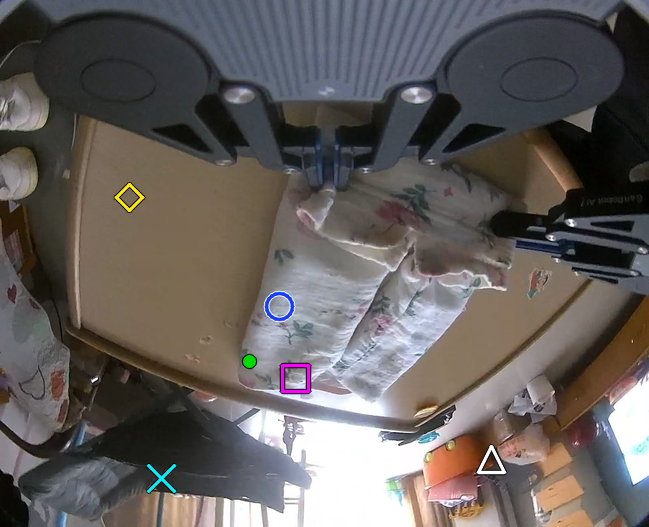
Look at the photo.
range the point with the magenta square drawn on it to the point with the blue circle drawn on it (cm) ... 8.1
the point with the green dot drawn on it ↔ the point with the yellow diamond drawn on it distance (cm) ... 16.0
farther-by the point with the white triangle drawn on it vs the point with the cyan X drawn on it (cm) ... 83.4
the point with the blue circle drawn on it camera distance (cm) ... 19.6
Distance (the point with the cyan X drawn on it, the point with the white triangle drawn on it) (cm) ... 206.8
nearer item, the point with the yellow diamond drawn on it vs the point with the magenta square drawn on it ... point with the yellow diamond drawn on it
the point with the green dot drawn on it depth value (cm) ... 23.7
